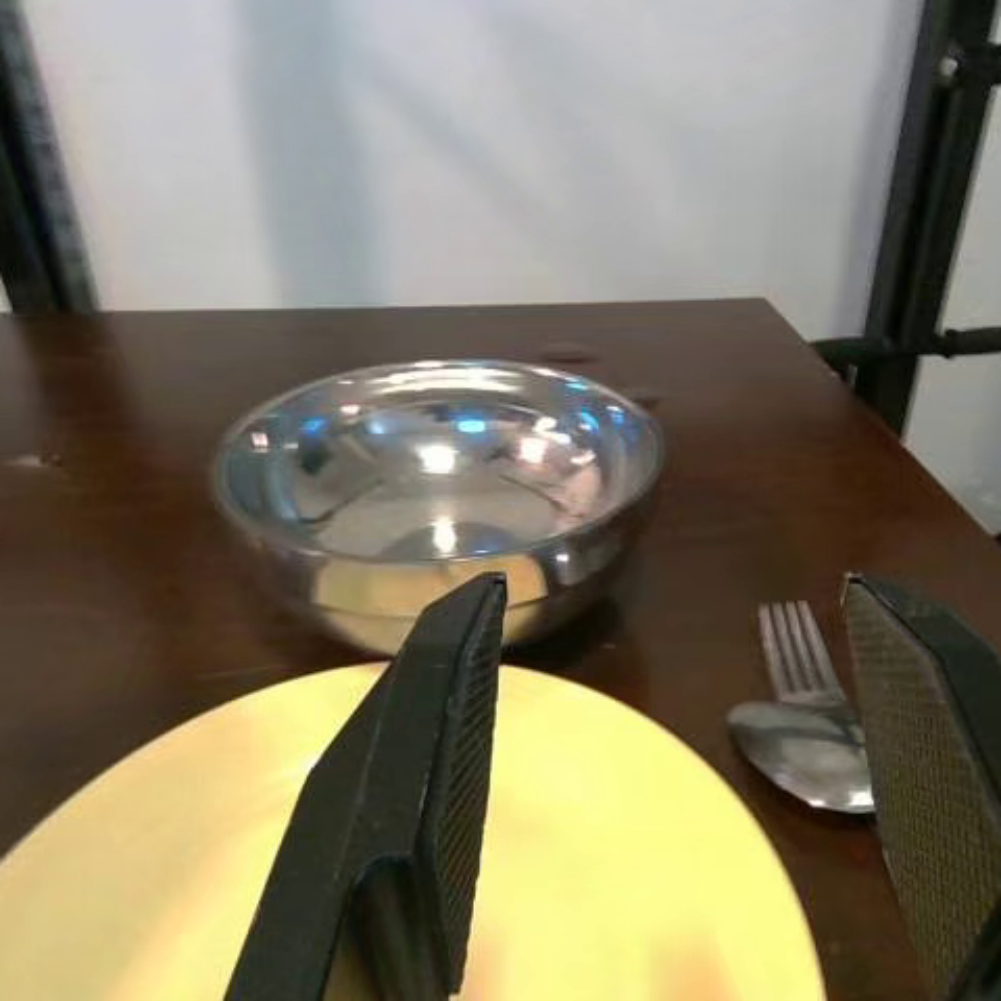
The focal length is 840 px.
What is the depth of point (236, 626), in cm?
31.7
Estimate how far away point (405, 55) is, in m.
0.85
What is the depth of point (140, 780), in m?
0.23
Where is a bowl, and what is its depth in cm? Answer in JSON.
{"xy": [384, 484], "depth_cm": 33.9}
